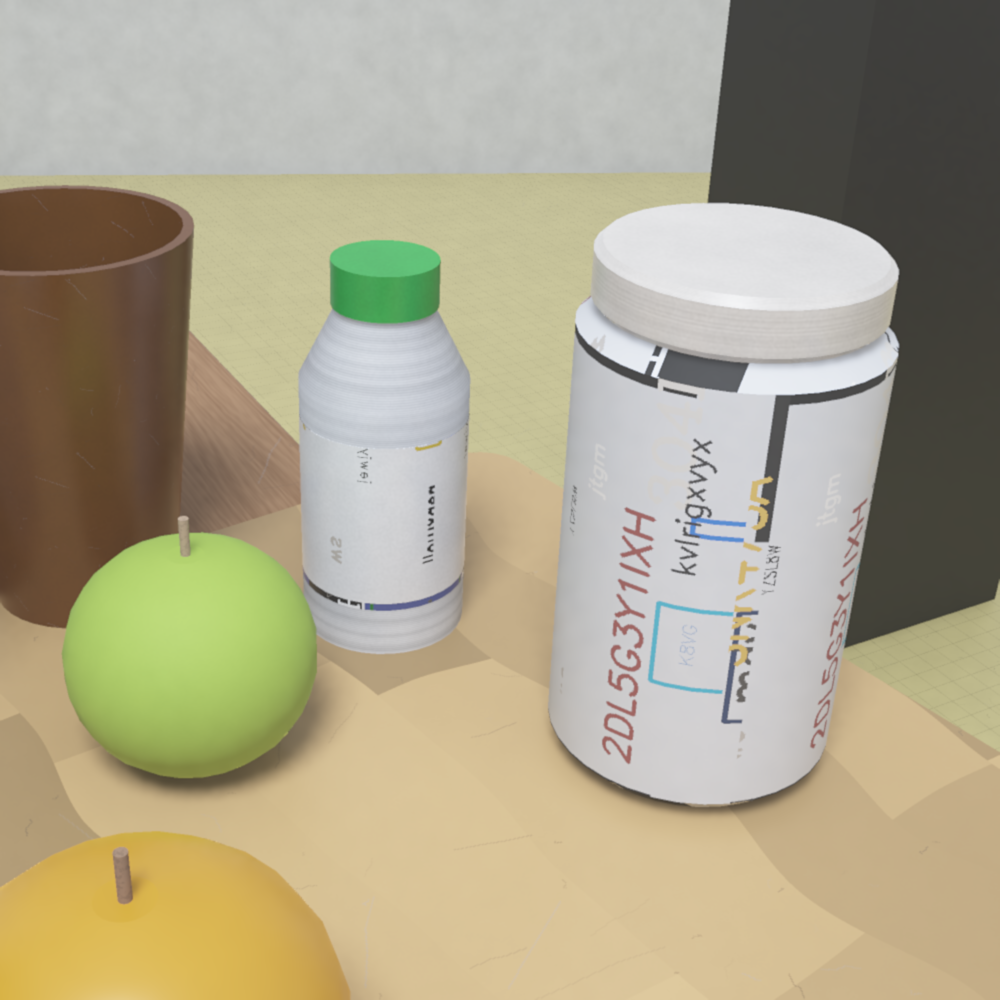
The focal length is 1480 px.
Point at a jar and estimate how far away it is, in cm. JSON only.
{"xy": [716, 495], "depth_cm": 32.9}
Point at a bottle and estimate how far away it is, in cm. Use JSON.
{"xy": [384, 455], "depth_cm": 40.1}
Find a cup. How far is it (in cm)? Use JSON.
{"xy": [88, 385], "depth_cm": 39.4}
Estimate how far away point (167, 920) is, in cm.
24.3
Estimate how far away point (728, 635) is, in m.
0.346
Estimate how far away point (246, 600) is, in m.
0.357
